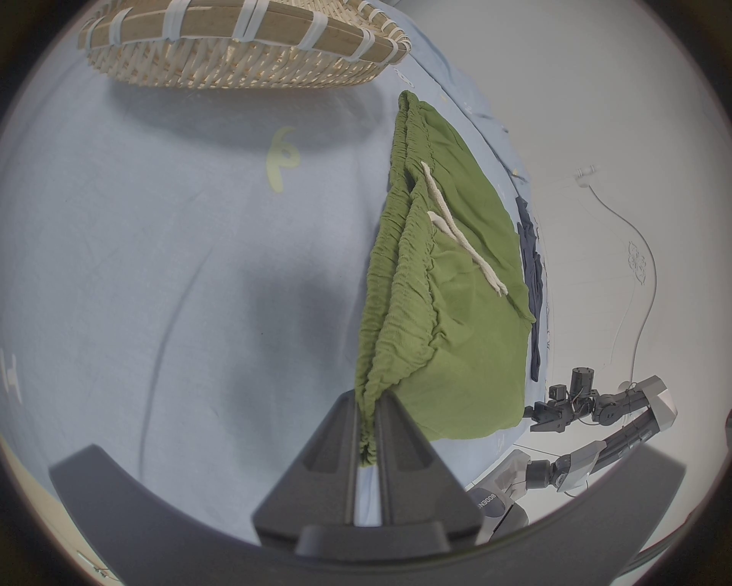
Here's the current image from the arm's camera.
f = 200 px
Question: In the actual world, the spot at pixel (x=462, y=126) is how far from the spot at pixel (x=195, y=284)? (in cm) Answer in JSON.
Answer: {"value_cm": 60.5}

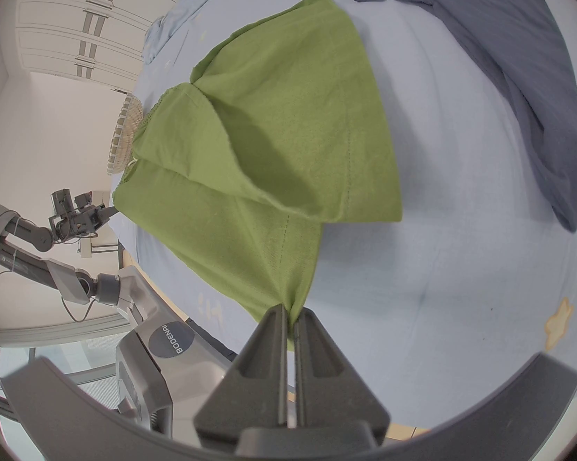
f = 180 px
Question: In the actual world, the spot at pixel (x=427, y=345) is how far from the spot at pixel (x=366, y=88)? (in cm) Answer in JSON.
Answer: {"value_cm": 17.0}

